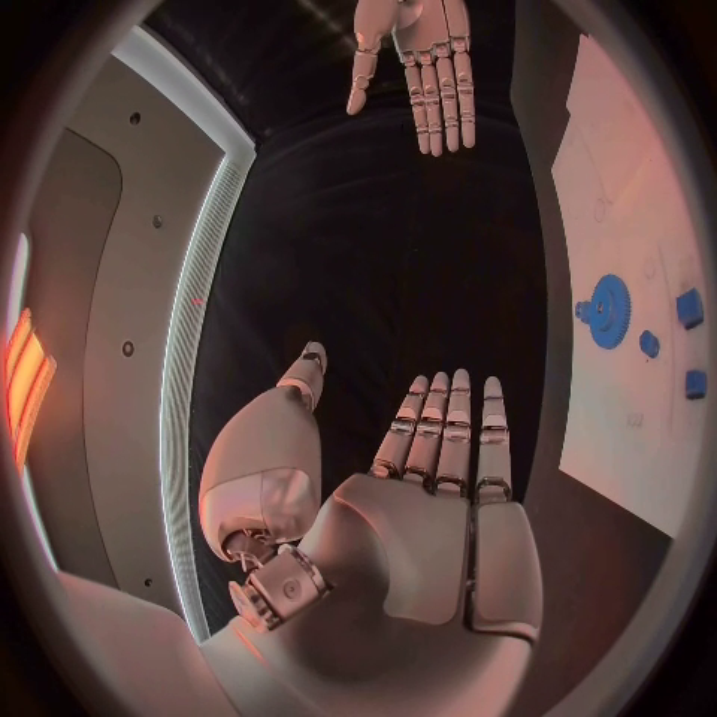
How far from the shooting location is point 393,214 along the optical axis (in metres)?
0.62

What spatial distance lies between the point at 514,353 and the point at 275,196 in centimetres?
119.1

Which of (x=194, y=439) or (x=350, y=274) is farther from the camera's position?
(x=194, y=439)

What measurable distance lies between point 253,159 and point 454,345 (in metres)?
1.73

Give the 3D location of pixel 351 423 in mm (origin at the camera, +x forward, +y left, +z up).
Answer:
(590, 28, -155)

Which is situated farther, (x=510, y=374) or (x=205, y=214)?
(x=205, y=214)

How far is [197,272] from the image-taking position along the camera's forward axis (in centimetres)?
102.0

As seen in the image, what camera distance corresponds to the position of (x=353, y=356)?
2.022ft

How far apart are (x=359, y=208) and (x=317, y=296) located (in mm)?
310

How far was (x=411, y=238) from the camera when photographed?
23.12 inches

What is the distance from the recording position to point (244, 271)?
0.91 metres

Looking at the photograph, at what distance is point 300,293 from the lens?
2.415ft

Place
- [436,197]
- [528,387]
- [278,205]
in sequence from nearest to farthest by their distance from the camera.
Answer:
[528,387], [436,197], [278,205]

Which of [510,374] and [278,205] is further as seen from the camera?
[278,205]

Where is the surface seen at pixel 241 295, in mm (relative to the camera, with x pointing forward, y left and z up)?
(898, 605, 256)

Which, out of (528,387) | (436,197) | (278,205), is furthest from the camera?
(278,205)

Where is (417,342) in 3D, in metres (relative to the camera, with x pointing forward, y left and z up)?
(0.545, -0.155, 0.035)

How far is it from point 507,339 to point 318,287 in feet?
2.03

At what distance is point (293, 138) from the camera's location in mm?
929

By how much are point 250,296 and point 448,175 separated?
3.055 feet

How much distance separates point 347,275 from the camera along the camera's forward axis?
2.173 feet

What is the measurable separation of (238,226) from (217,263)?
0.25 meters

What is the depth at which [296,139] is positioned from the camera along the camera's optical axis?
0.91m
